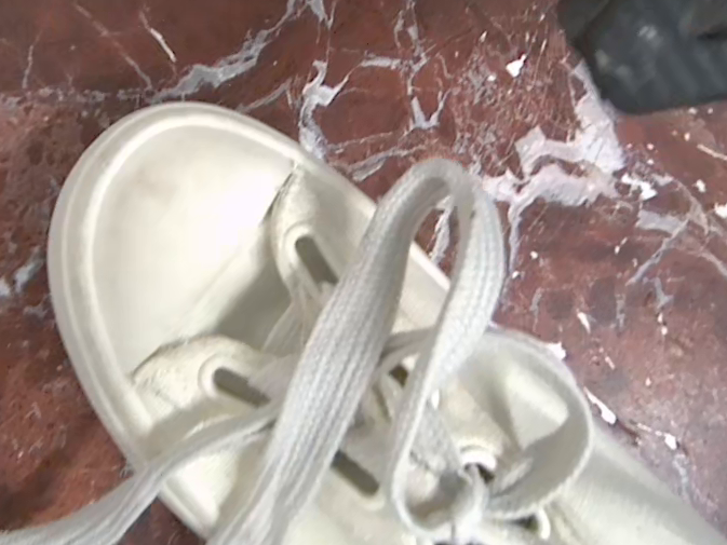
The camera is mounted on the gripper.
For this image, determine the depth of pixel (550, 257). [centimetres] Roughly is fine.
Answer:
about 26 cm
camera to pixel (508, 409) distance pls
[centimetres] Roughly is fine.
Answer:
about 18 cm
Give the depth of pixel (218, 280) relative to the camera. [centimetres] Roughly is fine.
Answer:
about 18 cm
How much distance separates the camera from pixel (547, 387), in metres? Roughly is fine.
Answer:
about 0.18 m
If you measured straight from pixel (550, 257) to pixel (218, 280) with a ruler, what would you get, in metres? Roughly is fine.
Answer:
about 0.13 m
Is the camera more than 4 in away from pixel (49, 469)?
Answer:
yes
